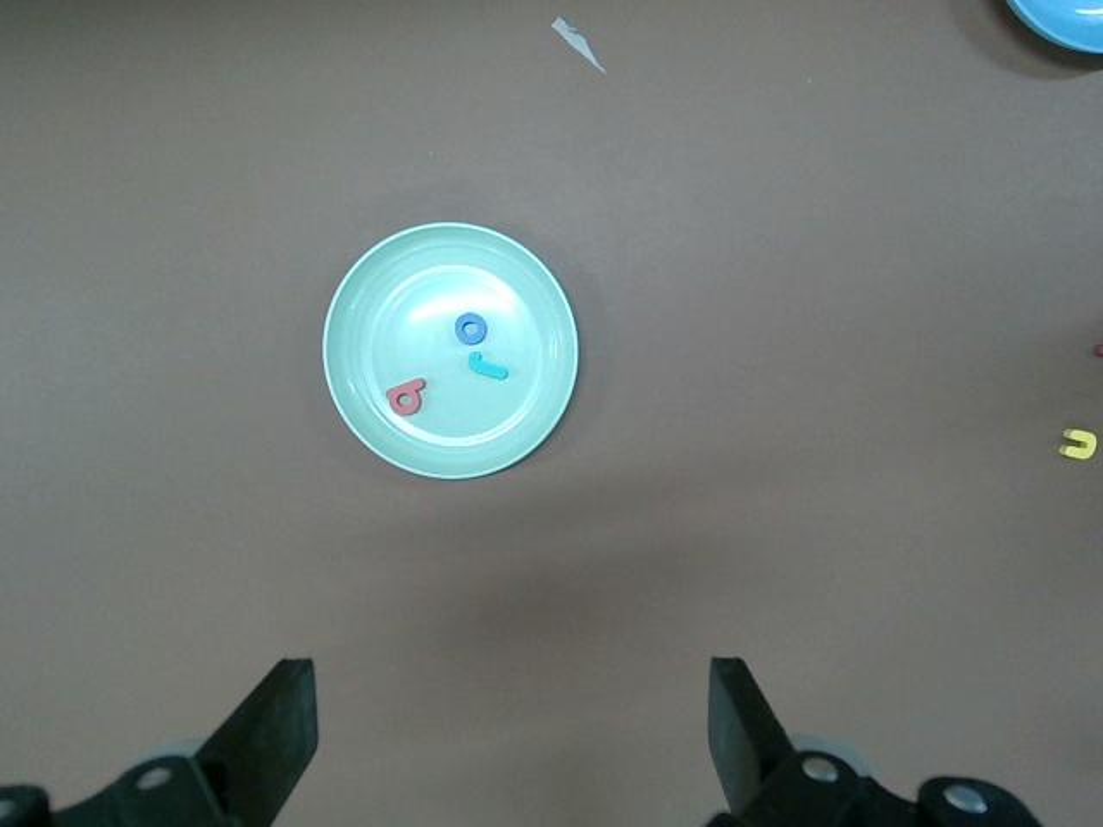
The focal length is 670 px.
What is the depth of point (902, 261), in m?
0.540
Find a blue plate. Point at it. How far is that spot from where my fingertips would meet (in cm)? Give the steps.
Where the fingertips would meet: pixel (514, 673), depth ≈ 16.4 cm
Blue plate: pixel (450, 343), depth ≈ 53.5 cm
Forward = object depth − fingertip depth = 53.5 − 16.4 = 37.1 cm
Right of the fingertips ≈ -7.5 cm
Down from the fingertips ≈ -12.4 cm
Distance = √(forward² + right² + down²) = √(37.1² + (-7.5)² + (-12.4)²) = 39.8 cm
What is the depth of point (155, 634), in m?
0.565
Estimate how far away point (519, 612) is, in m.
0.566
